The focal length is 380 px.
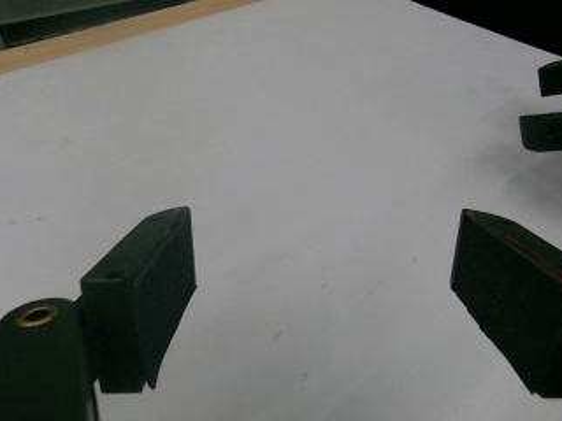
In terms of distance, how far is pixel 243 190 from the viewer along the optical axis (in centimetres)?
24.0

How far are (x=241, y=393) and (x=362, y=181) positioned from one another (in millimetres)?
147

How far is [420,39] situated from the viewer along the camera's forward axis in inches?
15.20

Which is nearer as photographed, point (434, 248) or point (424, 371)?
point (424, 371)

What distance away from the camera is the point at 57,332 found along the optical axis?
0.061 m

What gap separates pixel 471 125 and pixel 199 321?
246 millimetres

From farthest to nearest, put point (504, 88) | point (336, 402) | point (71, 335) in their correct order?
point (504, 88) > point (336, 402) > point (71, 335)

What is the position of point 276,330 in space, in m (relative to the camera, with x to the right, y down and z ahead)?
(-0.002, 0.057, 0.180)

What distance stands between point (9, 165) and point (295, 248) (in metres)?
0.195

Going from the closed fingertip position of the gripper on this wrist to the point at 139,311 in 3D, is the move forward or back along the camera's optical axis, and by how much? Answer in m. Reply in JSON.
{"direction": "back", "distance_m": 0.044}

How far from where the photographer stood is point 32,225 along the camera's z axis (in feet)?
0.714

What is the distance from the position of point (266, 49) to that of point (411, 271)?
0.841ft

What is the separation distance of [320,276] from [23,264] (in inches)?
6.13

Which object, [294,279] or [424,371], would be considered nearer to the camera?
[424,371]

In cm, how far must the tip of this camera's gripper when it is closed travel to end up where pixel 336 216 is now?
11.6

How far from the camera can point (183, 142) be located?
268 millimetres

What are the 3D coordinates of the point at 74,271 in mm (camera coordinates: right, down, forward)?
(-107, 32, 199)

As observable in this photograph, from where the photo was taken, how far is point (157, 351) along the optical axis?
0.251 feet

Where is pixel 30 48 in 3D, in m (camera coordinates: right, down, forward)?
(-0.253, -0.164, 0.386)

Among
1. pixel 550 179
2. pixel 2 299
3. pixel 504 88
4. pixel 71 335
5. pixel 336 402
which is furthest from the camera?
pixel 504 88

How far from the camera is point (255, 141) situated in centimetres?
27.2

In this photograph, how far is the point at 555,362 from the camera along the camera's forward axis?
2.69 inches

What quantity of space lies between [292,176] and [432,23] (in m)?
0.292

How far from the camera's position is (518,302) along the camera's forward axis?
0.076 meters

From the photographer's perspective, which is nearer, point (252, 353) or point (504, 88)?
point (252, 353)

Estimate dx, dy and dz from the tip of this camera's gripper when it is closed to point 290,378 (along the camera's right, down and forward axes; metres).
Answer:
(-0.007, 0.066, 0.053)

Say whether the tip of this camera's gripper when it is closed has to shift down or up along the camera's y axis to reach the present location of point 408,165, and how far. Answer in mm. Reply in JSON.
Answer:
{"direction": "up", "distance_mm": 38}
